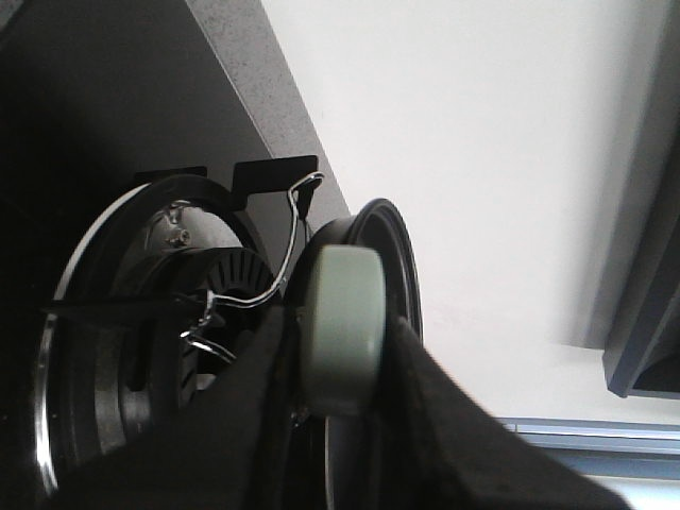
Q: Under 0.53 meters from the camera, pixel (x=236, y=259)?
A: yep
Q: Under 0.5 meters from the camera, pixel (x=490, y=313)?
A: nope
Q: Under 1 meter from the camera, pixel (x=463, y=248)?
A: yep
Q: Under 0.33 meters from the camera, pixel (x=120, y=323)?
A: yep
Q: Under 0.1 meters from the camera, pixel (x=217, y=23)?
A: nope
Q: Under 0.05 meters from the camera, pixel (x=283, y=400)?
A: nope
